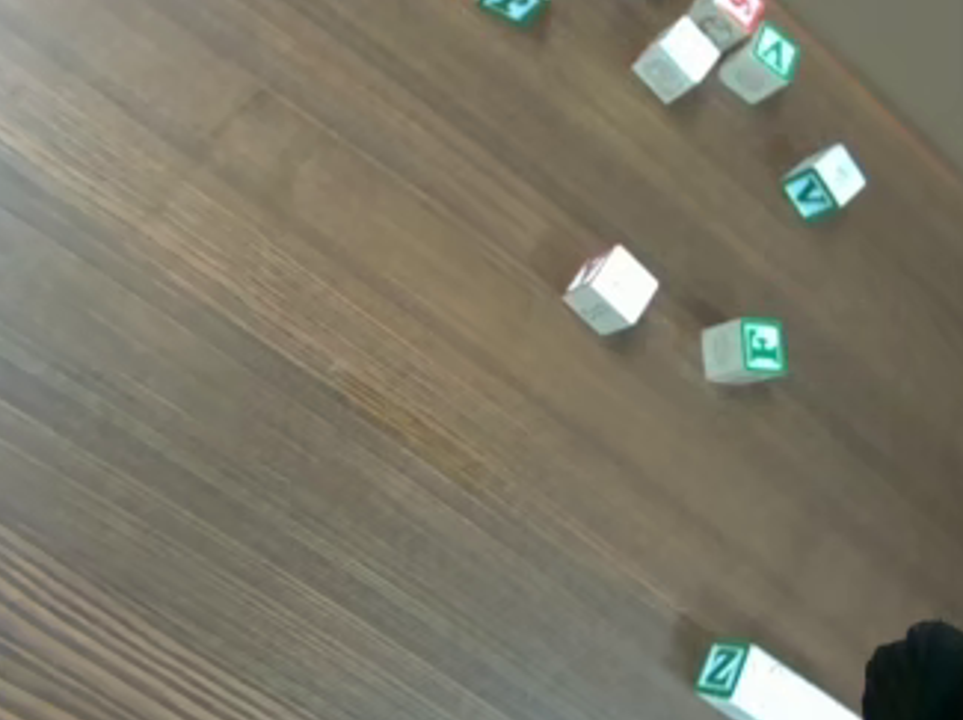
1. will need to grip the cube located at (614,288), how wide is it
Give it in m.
0.039 m.
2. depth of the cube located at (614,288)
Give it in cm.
48.1 cm.
